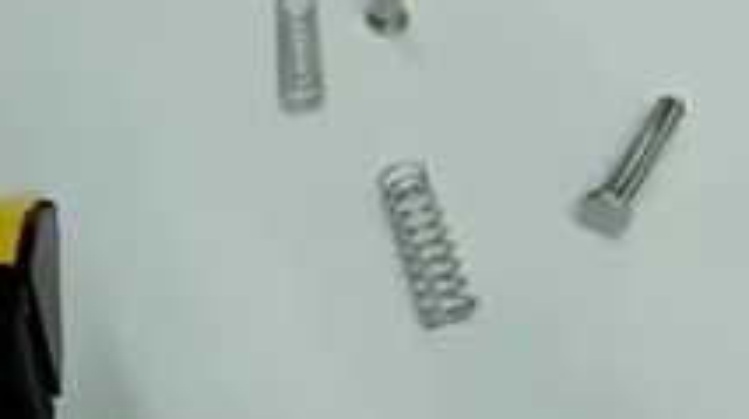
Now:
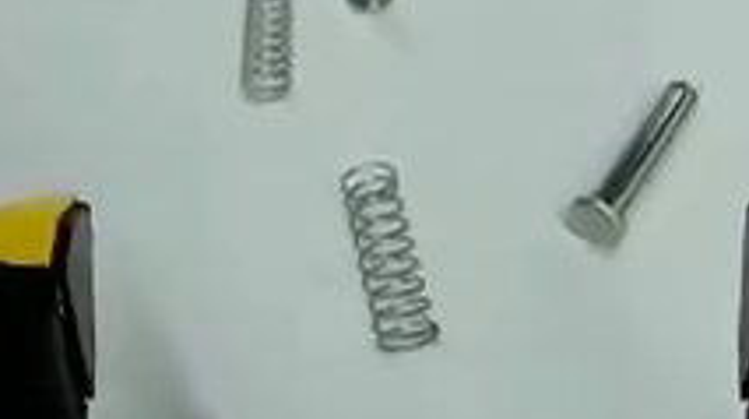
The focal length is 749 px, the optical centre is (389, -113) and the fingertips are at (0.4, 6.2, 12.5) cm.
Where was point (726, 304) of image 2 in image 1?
out of view
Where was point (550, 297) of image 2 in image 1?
[566, 281]
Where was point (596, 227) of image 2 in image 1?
[603, 218]
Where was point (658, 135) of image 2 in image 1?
[652, 142]
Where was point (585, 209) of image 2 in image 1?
[595, 202]
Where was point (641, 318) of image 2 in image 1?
[646, 295]
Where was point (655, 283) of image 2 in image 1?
[656, 266]
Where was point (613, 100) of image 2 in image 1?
[607, 110]
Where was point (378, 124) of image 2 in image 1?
[405, 130]
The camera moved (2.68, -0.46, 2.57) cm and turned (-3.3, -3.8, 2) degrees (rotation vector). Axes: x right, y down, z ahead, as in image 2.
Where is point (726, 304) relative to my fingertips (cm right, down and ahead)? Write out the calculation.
Match in image 1: out of view, so can't triangulate
Depth ≈ 15.7 cm
Right of the camera ≈ 8.7 cm
Down from the camera ≈ 10.8 cm
Offset = (right, down, depth) − fingertips = (8.7, 10.8, 15.7) − (0.4, 6.2, 12.5) = (8.3, 4.6, 3.2) cm
Is that point where the fingertips would close? no
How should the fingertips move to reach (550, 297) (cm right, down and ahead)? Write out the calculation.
Match in image 1: (566, 281)
Lens distortion: too large to triangulate
Depth ≈ 16.7 cm
Right of the camera ≈ 4.1 cm
Down from the camera ≈ 10.4 cm
Offset = (right, down, depth) − fingertips = (4.1, 10.4, 16.7) − (0.4, 6.2, 12.5) = (3.7, 4.2, 4.2) cm
Is that point where the fingertips would close? no
